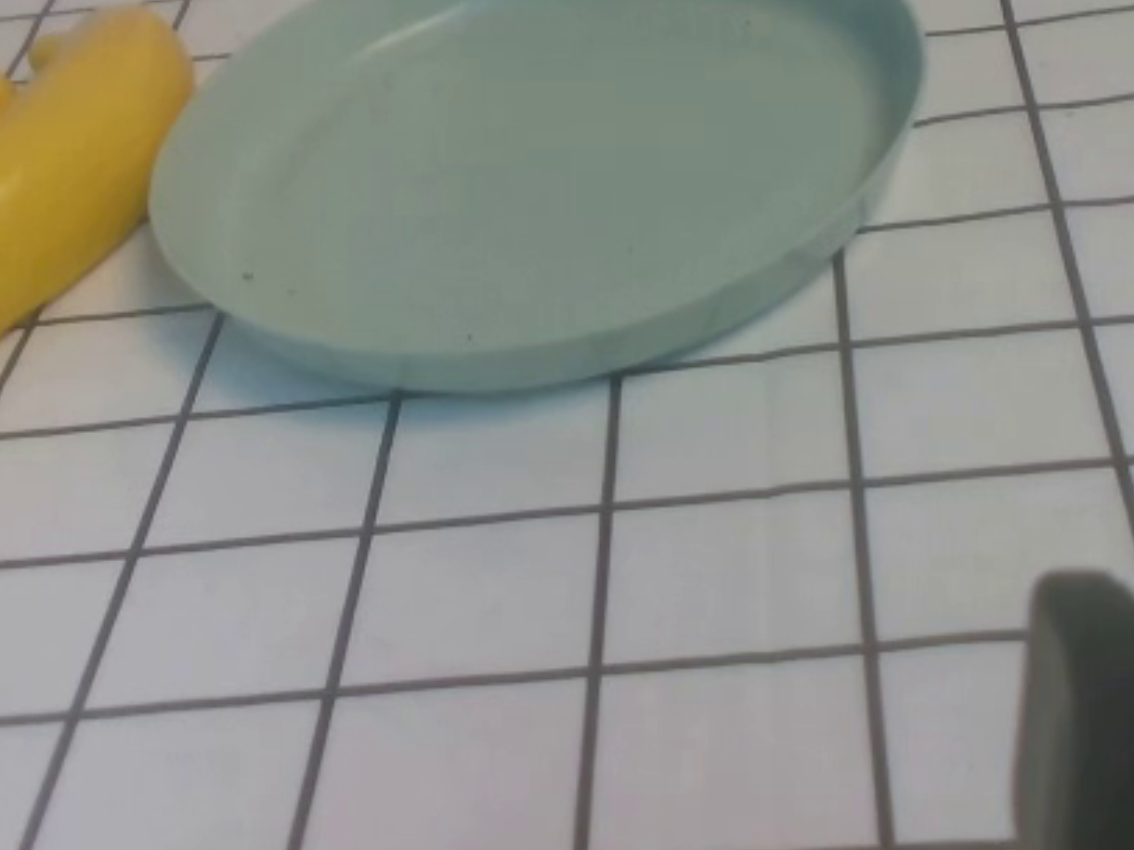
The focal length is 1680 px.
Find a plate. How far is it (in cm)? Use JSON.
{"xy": [544, 151], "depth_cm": 43.5}
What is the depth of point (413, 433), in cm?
36.6
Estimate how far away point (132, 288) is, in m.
0.427
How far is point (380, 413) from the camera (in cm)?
37.2
